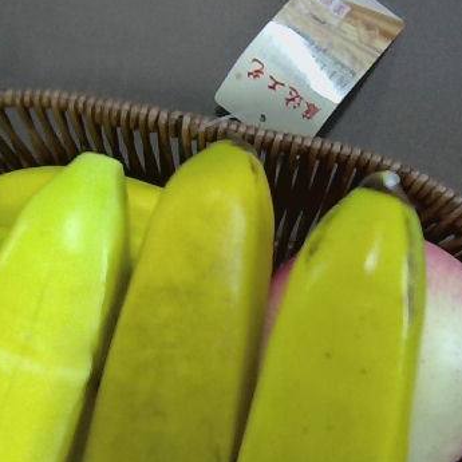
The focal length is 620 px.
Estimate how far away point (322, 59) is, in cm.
24.3
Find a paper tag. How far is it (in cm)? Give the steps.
Position in the image: (326, 38)
Endpoints: (266, 26), (347, 93)
Span in pixels = sqrt((347 - 266)^2 + (93 - 26)^2) = 105 px
Physical span ≈ 4.2 cm
Depth = focal length * physical span / span in pixels = 620 * 4.2 / 105 = 24.8 cm
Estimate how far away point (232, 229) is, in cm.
15.9
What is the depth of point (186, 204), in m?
0.162
